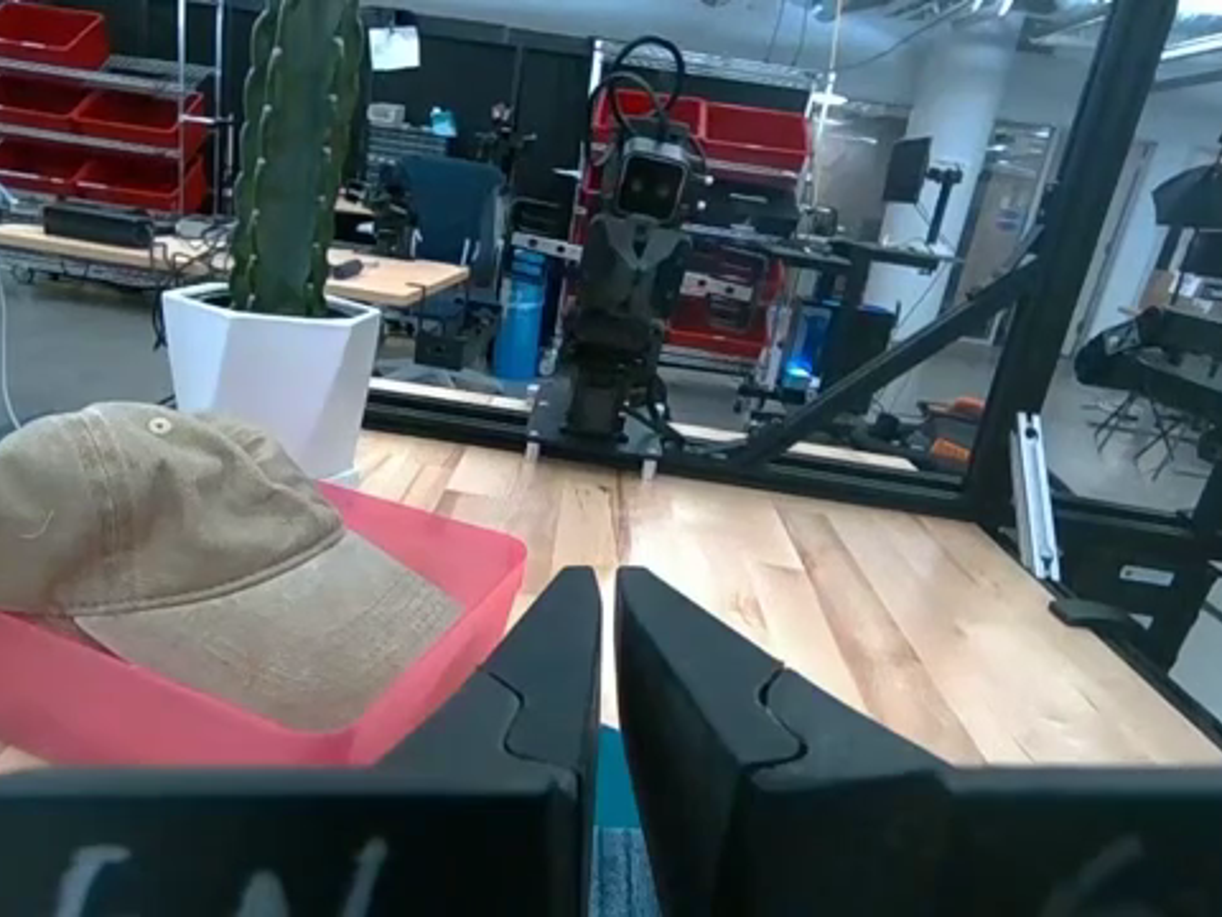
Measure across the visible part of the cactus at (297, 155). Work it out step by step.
Physical span ~ 6.2 cm
Edge pixels: (241, 150), (342, 160)
Span in pixels = sqrt((342 - 241)**2 + (160 - 150)**2) = 101 px
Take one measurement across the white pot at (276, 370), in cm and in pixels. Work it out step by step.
Physical span ~ 13.3 cm
Edge pixels: (171, 369), (368, 392)
Span in pixels = sqrt((368 - 171)**2 + (392 - 369)**2) = 198 px
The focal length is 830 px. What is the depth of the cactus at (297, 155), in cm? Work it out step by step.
Distance from the camera = focal length * physical span / span in pixels = 830 * 6.2 / 101 = 51.0 cm
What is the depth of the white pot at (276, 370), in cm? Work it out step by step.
Distance from the camera = focal length * physical span / span in pixels = 830 * 13.3 / 198 = 55.8 cm
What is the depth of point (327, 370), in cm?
55.0
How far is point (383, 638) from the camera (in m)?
0.351
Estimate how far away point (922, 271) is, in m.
4.426
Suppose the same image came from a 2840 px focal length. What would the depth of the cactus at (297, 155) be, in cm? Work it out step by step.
Distance from the camera = focal length * physical span / span in pixels = 2840 * 6.2 / 101 = 174.3 cm
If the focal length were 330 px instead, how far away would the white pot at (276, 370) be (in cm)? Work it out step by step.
Distance from the camera = focal length * physical span / span in pixels = 330 * 13.3 / 198 = 22.2 cm
